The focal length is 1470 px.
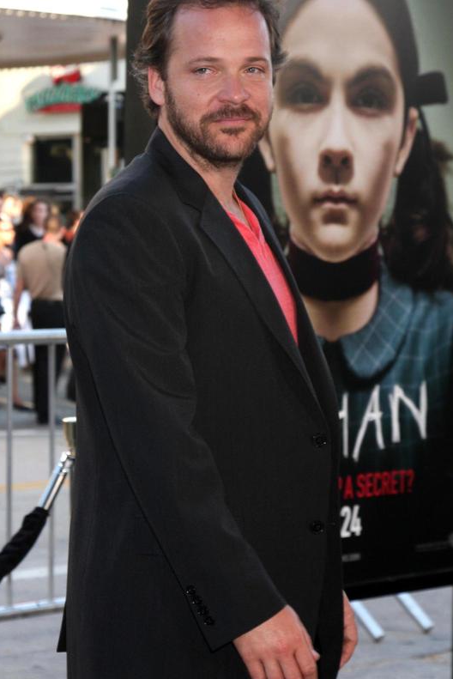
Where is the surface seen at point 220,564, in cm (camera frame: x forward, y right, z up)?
(234, -1, -36)

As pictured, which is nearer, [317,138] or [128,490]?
[128,490]

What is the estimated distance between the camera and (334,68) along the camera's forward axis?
3.98m

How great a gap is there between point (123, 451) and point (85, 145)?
51.9ft

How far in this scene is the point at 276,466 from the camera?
255cm

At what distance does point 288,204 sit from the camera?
3.96 metres

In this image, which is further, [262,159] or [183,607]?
[262,159]

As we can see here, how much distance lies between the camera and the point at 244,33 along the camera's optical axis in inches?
103

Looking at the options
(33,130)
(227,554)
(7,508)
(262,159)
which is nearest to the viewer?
(227,554)

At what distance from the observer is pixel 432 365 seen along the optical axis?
14.2 ft

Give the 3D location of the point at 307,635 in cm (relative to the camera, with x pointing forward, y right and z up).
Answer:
(239, 13, -48)

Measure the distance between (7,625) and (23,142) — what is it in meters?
30.5

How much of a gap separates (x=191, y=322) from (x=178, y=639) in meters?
0.54

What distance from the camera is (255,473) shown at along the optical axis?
2.54 m

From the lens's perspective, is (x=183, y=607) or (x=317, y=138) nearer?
(x=183, y=607)

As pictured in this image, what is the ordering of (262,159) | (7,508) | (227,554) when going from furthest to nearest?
(7,508) → (262,159) → (227,554)

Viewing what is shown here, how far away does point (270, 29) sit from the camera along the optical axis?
2729mm

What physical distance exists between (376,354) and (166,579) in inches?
73.0

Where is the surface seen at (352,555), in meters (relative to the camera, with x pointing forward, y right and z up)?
(4.17, 0.36, -0.61)

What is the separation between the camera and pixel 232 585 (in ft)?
7.66

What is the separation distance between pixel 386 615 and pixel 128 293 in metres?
4.68

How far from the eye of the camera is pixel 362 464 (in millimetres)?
4202

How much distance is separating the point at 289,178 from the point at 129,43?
0.61m
